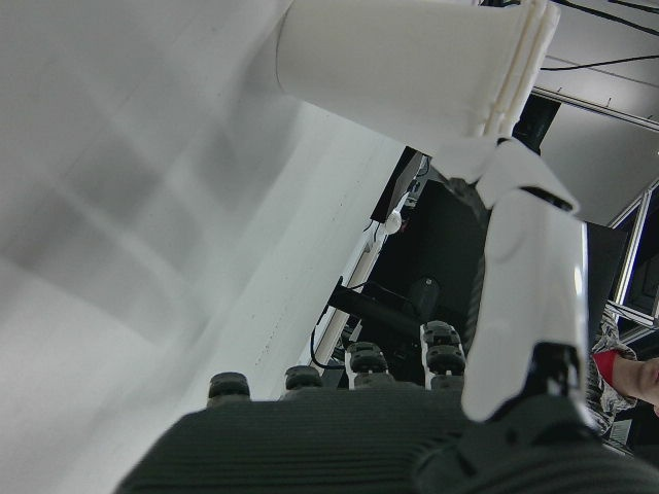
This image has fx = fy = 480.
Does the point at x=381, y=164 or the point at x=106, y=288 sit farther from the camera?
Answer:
the point at x=381, y=164
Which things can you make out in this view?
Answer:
A robot hand, a pale cup, a white surface, black equipment, cables and part of a person
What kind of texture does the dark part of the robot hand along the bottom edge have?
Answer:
It has fine parallel ridges running across it.
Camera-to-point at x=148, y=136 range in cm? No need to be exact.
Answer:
17 cm
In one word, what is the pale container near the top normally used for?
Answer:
Drinking
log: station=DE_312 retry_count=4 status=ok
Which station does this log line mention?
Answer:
DE_312
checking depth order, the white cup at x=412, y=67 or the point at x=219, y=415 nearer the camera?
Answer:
the point at x=219, y=415
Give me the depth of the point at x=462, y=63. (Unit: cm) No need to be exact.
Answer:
20 cm
